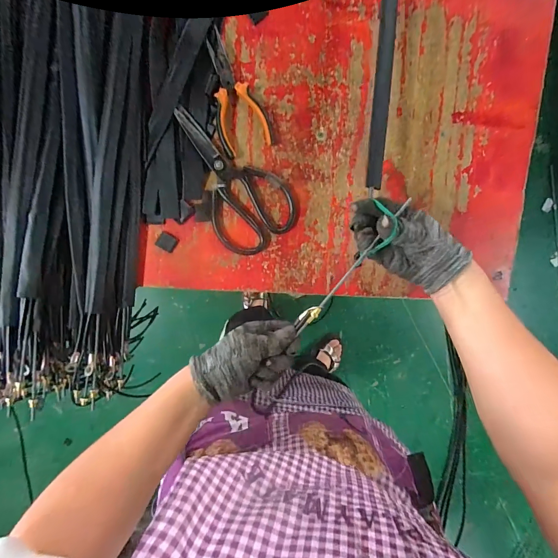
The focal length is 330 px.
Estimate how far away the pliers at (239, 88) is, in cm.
44.0
